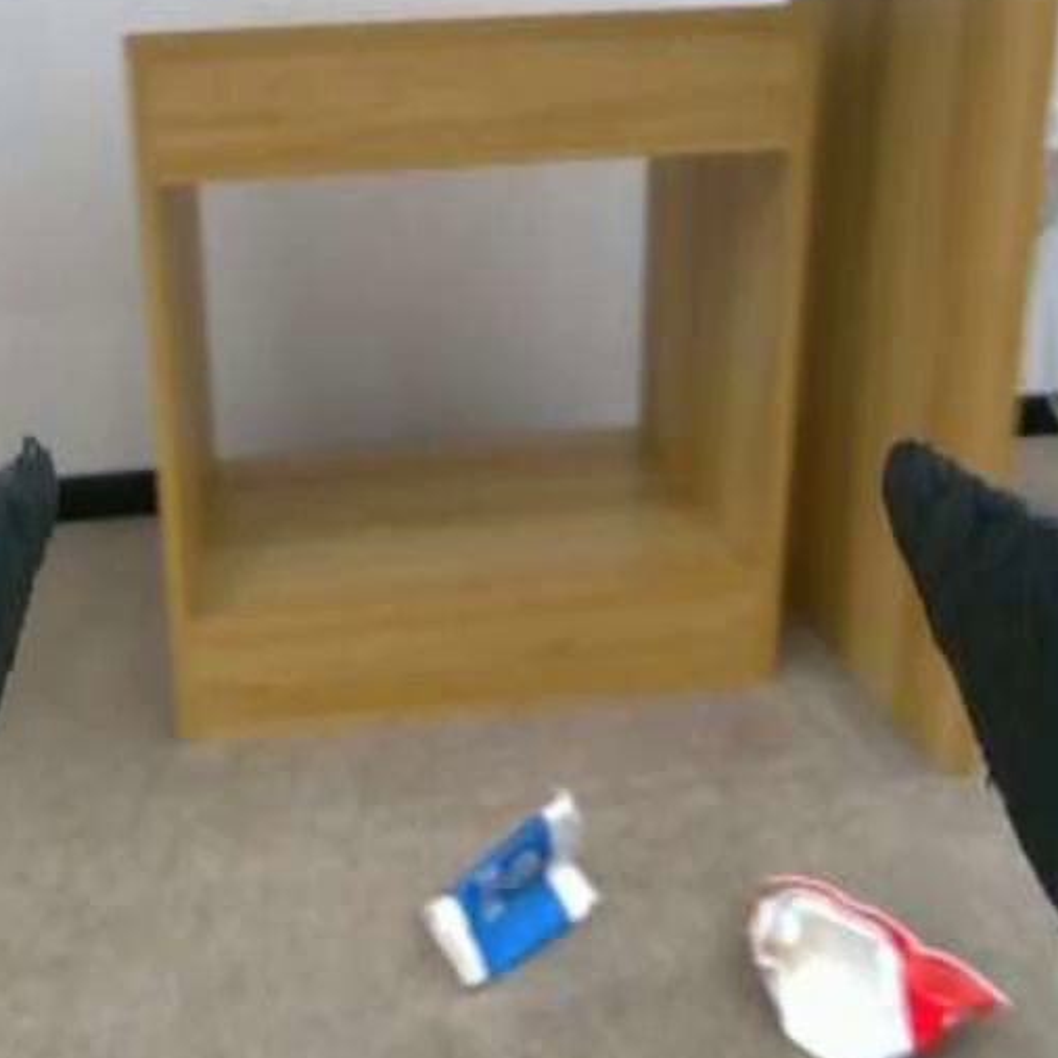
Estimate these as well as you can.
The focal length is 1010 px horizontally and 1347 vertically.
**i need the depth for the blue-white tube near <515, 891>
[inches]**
28.0

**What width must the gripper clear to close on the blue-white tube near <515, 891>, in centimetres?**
7.6

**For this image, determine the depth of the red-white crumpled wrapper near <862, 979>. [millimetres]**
619

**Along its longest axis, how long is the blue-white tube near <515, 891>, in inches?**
4.4

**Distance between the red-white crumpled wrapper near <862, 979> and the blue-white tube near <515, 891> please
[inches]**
8.8

